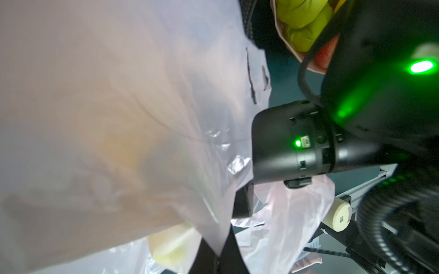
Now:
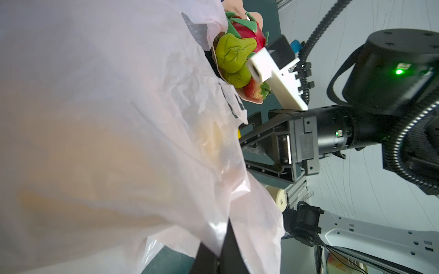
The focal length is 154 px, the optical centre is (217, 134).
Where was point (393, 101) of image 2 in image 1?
moved
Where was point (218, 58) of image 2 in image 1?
[278, 5]
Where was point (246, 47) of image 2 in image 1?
out of view
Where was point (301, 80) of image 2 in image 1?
moved
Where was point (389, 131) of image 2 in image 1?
moved
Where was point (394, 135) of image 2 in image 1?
moved
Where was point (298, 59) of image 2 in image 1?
moved
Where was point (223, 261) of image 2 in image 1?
on the gripper
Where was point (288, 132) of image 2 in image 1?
moved
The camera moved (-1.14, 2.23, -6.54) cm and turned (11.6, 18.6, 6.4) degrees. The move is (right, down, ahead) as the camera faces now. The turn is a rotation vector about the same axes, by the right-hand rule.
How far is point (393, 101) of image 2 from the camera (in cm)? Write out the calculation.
Match in image 1: it moved, so can't triangulate
Depth by eye ≈ 14.2 cm
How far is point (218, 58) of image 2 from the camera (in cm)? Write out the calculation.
Match in image 1: (278, 5)
Lens distortion: small, but non-square pixels can throw off triangulation
Depth by eye ≈ 32.1 cm
